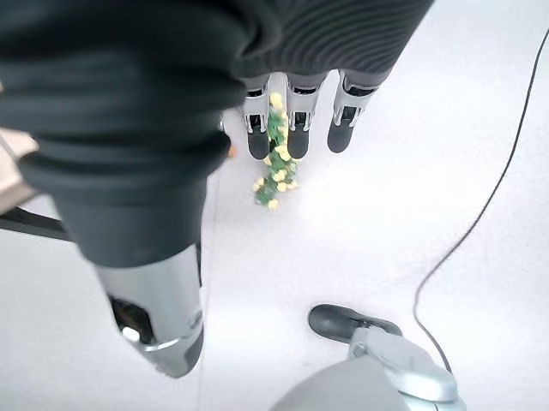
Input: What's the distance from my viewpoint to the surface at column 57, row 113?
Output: Maybe 4.7 cm.
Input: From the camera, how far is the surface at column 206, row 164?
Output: The surface at column 206, row 164 sits about 6.1 cm away.
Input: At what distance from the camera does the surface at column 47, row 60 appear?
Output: I'd say 4.3 cm.
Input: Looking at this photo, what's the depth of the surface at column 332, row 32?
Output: About 7.0 cm.
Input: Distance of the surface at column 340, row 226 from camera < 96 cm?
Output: Yep.
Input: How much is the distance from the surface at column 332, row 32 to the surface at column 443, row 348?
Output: Straight line: 67.4 cm.
